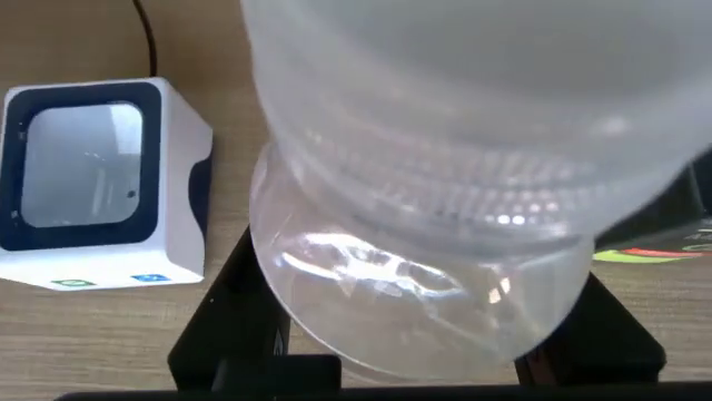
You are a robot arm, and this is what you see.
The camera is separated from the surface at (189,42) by 309 mm.
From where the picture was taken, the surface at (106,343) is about 220 mm away.
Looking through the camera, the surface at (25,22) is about 317 mm away.
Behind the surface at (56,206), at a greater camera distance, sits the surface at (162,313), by 37 mm.
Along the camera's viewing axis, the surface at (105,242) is 185 mm out.
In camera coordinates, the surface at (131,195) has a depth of 192 mm.
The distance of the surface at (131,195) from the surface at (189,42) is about 178 mm.
